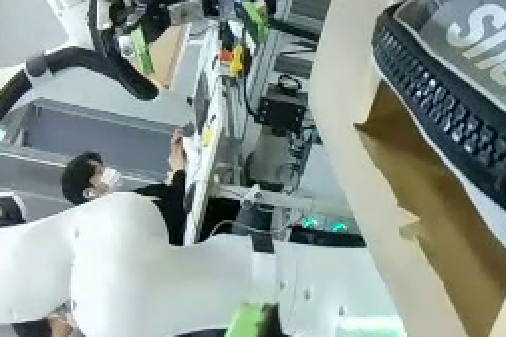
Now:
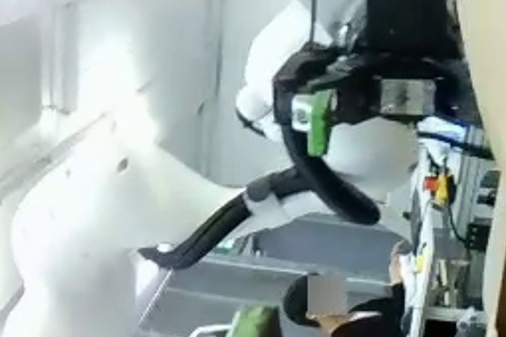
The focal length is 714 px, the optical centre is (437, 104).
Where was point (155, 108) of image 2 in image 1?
out of view
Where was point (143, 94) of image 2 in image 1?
out of view
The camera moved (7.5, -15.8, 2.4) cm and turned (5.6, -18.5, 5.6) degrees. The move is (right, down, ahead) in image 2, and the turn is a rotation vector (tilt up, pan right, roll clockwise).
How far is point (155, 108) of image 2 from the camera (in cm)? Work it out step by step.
Match in image 1: out of view, so can't triangulate
Depth ≈ 459.7 cm
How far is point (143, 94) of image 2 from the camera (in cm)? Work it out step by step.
Match in image 1: out of view, so can't triangulate
Depth ≈ 430.9 cm
